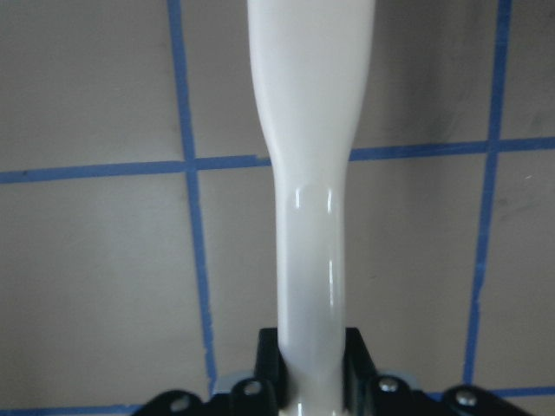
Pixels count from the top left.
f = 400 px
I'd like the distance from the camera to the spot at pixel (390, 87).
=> ~0.312 meters
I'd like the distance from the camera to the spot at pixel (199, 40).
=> ~0.303 meters
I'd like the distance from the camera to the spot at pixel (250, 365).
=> ~0.383 meters
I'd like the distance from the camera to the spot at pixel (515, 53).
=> ~0.303 meters
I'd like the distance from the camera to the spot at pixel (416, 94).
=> ~0.313 meters
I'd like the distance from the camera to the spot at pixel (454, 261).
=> ~0.351 meters
